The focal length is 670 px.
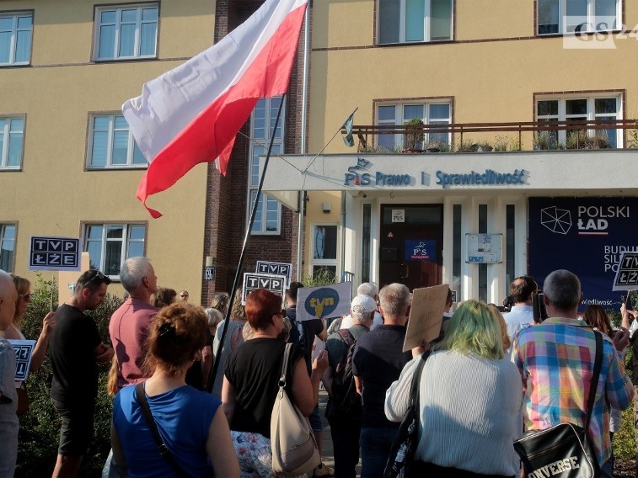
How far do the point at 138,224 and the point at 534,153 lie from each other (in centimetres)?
1125

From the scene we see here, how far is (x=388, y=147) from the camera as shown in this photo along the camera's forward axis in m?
16.6

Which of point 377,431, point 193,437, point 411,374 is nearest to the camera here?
point 193,437

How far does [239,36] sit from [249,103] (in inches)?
37.0

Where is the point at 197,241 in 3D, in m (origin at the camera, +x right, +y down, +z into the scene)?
(-3.43, 0.06, 18.89)

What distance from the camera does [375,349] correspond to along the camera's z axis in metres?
4.65

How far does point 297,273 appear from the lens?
1752cm

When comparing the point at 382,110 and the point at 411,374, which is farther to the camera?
the point at 382,110

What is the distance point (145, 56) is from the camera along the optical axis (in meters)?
19.9

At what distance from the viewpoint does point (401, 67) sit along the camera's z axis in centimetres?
1781

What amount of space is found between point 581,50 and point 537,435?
604 inches

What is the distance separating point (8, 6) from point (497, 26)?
586 inches

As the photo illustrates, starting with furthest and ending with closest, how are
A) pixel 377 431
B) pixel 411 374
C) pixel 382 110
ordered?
pixel 382 110, pixel 377 431, pixel 411 374

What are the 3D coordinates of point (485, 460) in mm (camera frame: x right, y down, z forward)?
(834, 1115, 3342)

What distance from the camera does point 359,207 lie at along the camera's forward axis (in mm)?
16694

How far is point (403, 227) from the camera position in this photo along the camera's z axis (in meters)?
16.7

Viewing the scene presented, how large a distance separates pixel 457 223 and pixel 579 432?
12973mm

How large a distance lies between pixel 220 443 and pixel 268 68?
452 centimetres

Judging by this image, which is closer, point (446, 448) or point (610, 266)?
point (446, 448)

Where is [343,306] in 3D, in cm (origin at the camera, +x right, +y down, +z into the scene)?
(26, 73, 718)

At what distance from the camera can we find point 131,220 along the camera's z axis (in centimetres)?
1935

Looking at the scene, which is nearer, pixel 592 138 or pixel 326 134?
pixel 592 138

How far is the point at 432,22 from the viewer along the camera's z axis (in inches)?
706
